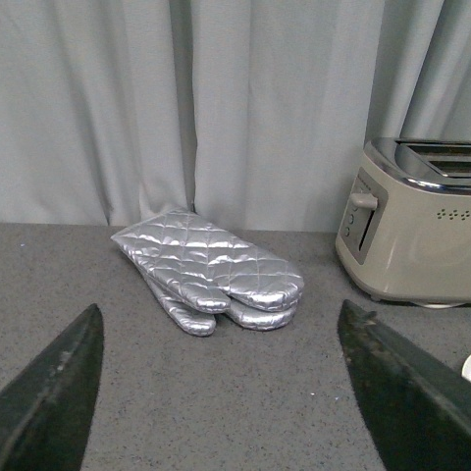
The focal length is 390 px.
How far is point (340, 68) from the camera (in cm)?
54.0
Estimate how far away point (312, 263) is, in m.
0.618
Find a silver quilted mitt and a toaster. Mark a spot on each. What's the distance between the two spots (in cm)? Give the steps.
Silver quilted mitt: pixel (208, 272), depth ≈ 54.3 cm
Toaster: pixel (415, 237), depth ≈ 47.2 cm
Difference in the image plane ≈ 25.1 cm
Depth difference = 54.3 - 47.2 = 7.1 cm
Distance = √(difference in the image plane² + depth difference²) = √(25.1² + 7.1²) = 26.1 cm
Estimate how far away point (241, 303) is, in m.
0.499
